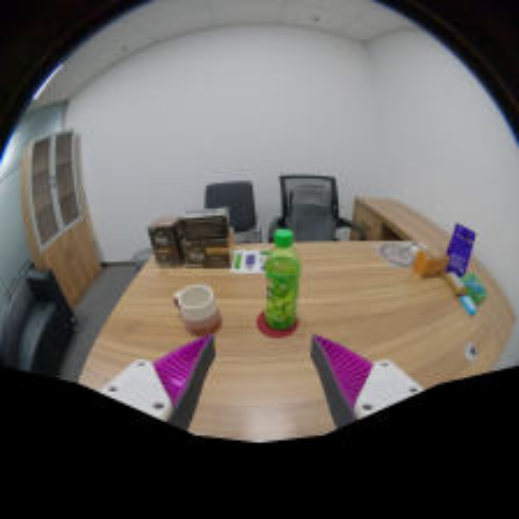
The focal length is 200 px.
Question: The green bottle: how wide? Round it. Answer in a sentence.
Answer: To fit around the green bottle, the fingers should spread 5 cm.

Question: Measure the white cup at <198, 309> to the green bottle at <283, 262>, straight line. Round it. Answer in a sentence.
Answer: From the white cup at <198, 309> to the green bottle at <283, 262> it is 18 cm.

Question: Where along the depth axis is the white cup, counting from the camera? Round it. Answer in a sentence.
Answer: The white cup lies at roughly 36 cm from the camera.

